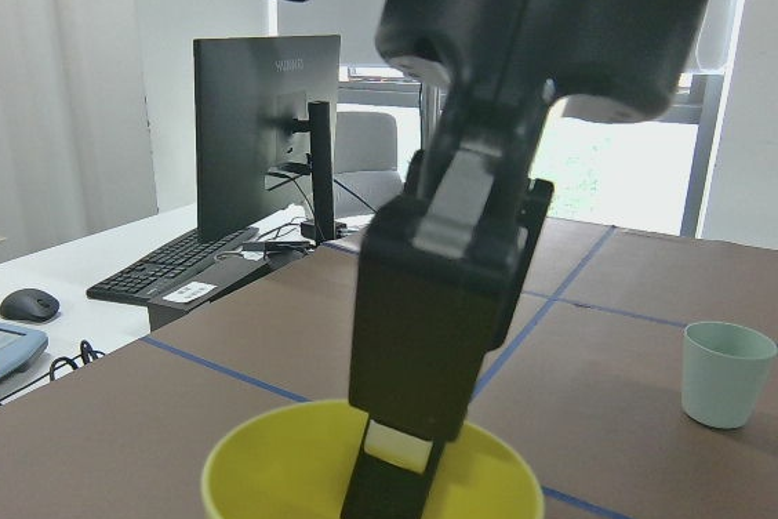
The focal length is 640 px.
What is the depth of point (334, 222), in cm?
125.4
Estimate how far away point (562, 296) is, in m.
0.91
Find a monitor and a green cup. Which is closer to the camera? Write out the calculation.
Monitor: pixel (258, 83), depth ≈ 107.9 cm
Green cup: pixel (727, 356), depth ≈ 58.4 cm
Depths: 58.4 < 107.9
Answer: green cup
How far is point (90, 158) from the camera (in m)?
2.48
